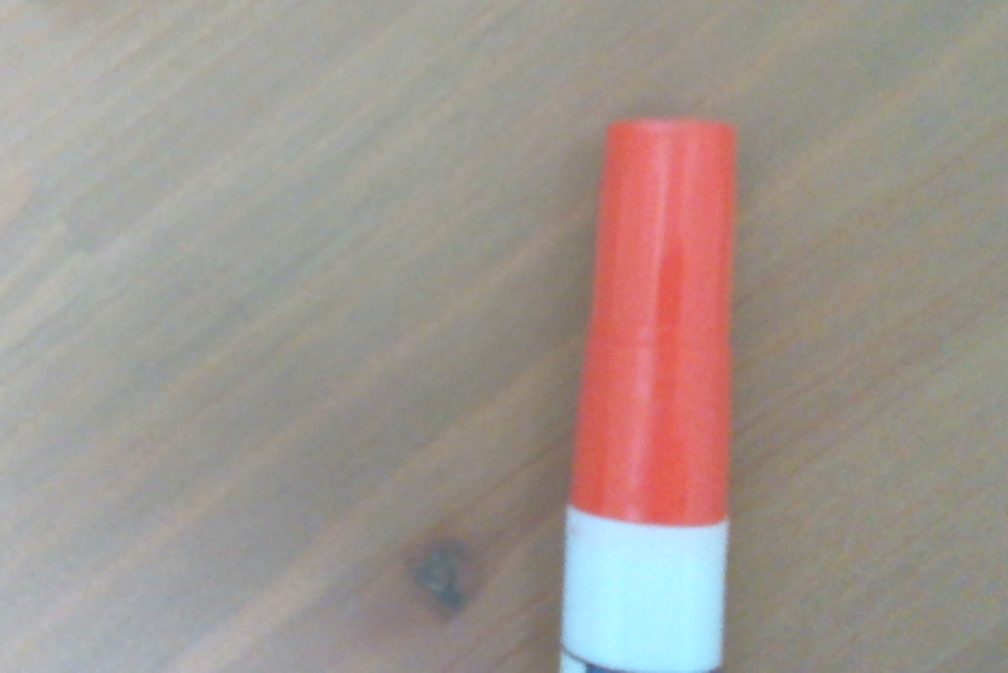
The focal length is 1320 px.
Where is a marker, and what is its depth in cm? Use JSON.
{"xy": [647, 515], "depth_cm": 12.4}
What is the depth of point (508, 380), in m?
0.142
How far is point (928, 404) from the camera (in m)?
0.138
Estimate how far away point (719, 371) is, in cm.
12.7
